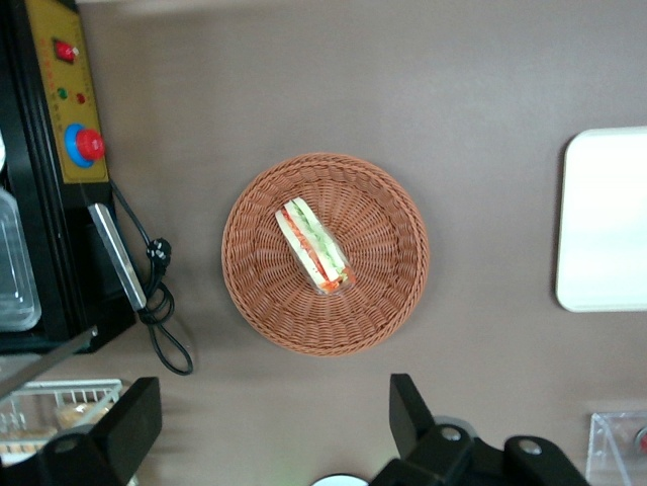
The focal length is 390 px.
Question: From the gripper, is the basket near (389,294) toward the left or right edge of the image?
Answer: right

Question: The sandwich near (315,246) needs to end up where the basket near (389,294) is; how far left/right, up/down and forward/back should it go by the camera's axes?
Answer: right 11cm, down 7cm, forward 8cm

